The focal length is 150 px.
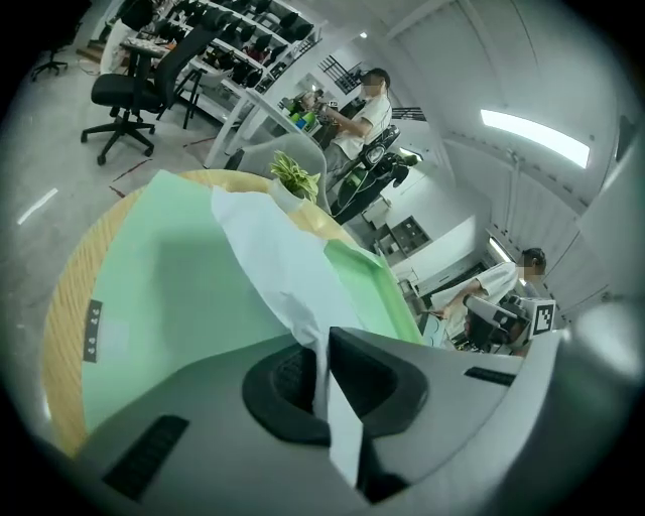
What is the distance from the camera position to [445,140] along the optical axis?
1.970 m

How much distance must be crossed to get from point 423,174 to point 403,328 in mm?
4760

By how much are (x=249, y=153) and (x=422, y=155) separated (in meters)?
5.060

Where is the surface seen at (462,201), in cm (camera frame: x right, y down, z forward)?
(299.1, -115.2, 252.5)

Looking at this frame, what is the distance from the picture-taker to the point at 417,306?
4130 mm

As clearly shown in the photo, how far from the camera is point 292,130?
0.931m

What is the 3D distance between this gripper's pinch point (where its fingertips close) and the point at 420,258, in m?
3.561

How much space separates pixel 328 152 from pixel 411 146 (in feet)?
14.643

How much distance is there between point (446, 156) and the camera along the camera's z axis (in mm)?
2283

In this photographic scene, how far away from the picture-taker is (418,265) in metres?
3.144

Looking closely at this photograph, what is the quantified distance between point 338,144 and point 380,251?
252.8 centimetres

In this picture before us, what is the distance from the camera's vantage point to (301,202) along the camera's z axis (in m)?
0.233

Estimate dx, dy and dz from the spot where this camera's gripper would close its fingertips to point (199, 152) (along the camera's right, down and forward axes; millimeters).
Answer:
(-1213, -1033, 942)

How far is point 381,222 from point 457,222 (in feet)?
5.999

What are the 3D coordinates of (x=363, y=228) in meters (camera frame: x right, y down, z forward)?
(0.993, -0.655, 3.749)

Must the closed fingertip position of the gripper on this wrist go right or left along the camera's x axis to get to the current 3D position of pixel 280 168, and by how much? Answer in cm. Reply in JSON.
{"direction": "left", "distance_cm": 7.1}

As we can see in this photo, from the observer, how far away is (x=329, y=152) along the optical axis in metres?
1.120

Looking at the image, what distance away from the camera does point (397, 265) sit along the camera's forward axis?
307.5 cm

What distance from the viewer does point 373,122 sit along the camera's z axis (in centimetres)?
90.5

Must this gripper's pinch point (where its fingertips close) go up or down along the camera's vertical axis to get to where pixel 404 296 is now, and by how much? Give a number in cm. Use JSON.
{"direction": "down", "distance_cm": 98.2}

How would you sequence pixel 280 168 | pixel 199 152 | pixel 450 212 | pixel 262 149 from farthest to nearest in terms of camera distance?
pixel 450 212 > pixel 199 152 > pixel 262 149 > pixel 280 168

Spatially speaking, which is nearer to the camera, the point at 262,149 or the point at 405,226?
the point at 262,149

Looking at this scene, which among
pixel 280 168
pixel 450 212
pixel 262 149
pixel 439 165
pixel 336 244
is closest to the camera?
pixel 280 168

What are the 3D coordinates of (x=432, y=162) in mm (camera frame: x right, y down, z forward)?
(3107, -2616, 3409)

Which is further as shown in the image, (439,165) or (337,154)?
(439,165)

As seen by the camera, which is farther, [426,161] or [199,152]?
[426,161]

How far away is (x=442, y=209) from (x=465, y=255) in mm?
1493
